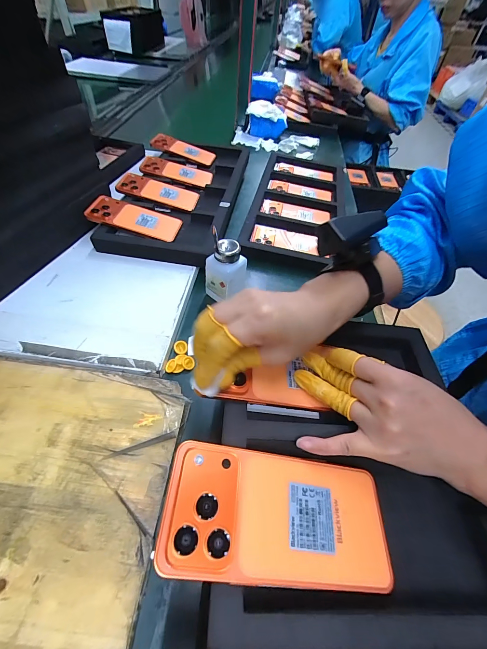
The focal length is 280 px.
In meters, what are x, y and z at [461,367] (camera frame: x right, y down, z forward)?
(0.403, 0.080, 0.513)

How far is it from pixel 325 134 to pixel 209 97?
85.6 cm

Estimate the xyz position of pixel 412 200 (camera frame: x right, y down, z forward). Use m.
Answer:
(0.181, -0.132, 0.296)

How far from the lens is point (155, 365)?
1.270 feet

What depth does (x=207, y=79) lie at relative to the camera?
1509 mm

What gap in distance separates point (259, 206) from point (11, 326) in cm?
59.0

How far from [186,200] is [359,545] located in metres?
0.674

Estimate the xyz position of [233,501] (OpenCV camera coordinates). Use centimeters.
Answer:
(-0.7, 12.1, 18.9)

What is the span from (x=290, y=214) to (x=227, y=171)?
0.684ft

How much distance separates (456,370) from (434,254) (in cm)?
35.7

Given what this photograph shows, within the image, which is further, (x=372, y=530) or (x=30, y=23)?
(x=30, y=23)

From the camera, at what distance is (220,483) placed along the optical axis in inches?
7.65

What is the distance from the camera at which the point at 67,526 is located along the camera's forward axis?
27.8cm

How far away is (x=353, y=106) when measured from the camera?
43.80 inches

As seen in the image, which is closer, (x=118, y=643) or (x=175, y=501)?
(x=175, y=501)

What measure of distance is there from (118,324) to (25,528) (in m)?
0.262

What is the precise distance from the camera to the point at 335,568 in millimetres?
184

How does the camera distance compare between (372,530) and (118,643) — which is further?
(118,643)

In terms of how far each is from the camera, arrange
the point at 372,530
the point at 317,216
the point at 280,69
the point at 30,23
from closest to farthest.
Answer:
the point at 372,530 → the point at 30,23 → the point at 317,216 → the point at 280,69

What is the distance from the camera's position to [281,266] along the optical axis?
0.591 m

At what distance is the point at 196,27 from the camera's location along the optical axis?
151.5 centimetres

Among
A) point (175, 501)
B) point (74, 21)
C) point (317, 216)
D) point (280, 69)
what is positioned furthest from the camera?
point (74, 21)

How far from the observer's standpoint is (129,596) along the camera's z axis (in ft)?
0.824
